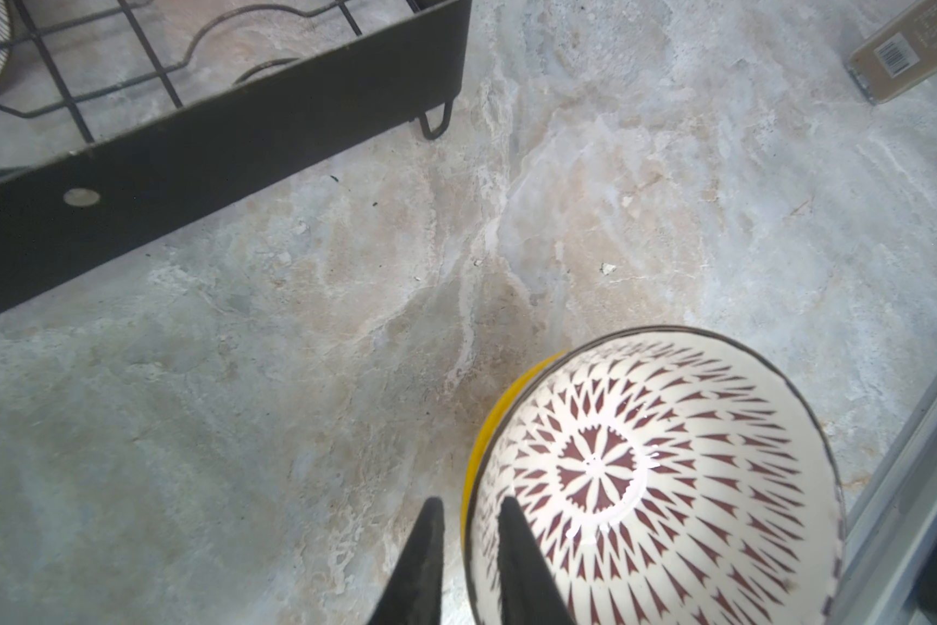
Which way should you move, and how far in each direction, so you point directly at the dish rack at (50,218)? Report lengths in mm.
134 mm to the left and 59 mm up to line up with the dish rack at (50,218).
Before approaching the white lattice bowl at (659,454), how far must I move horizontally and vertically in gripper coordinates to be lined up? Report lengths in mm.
Aligning the claw with the white lattice bowl at (659,454) in the gripper's frame takes 80 mm to the right and 33 mm down.
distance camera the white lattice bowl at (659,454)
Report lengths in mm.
Roughly 153 mm.
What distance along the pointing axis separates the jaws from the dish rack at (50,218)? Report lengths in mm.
58 mm forward.
